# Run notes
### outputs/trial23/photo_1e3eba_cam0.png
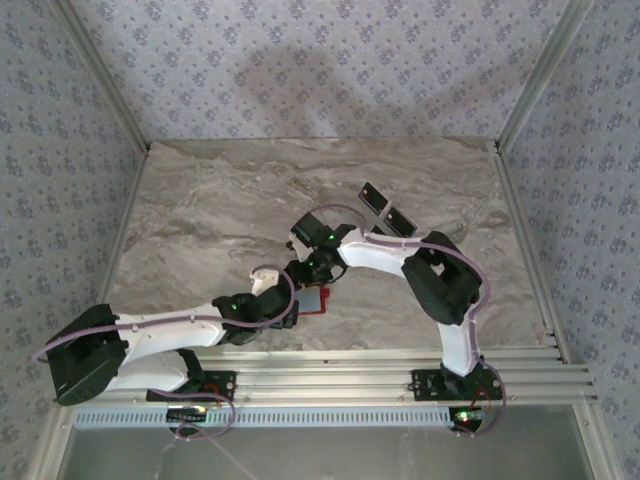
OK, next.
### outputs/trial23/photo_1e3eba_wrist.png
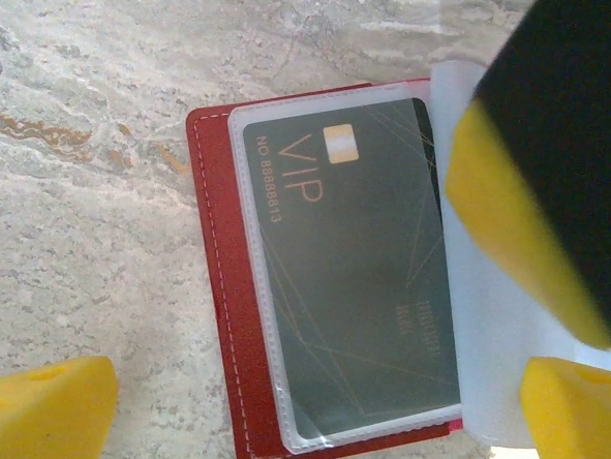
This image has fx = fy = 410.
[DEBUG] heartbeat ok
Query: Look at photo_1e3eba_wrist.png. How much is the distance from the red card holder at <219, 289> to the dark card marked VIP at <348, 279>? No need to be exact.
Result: 4 cm
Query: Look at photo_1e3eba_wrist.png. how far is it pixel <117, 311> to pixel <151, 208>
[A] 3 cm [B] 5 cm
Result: A
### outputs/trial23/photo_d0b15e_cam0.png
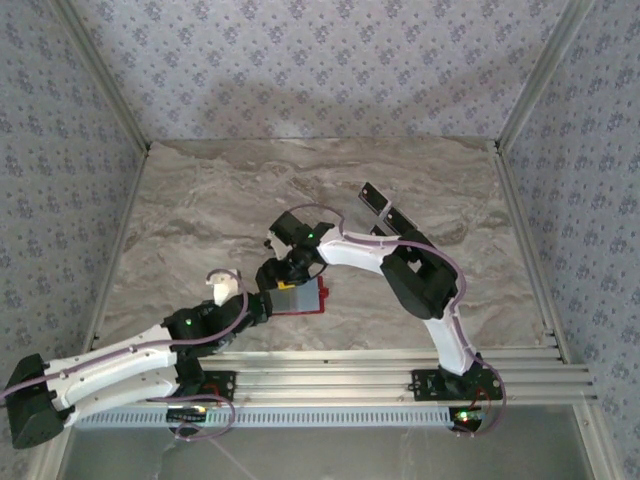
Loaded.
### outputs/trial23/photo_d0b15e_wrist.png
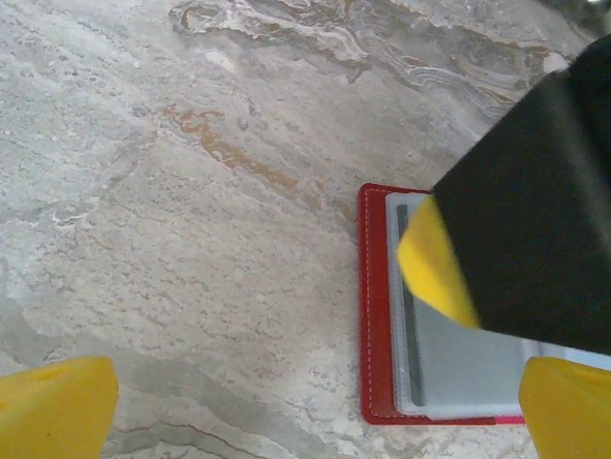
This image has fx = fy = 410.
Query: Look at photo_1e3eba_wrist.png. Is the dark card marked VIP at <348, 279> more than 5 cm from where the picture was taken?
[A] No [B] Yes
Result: B
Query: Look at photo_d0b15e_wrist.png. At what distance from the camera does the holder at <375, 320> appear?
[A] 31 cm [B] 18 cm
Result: B
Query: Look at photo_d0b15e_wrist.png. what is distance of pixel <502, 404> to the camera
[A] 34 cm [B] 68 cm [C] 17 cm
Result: C
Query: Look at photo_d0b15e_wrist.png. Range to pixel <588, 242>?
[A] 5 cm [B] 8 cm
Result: B
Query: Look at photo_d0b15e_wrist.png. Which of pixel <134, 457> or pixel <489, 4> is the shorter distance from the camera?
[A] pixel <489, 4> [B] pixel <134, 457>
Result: B
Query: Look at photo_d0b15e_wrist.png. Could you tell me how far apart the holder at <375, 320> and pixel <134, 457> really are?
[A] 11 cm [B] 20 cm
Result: A
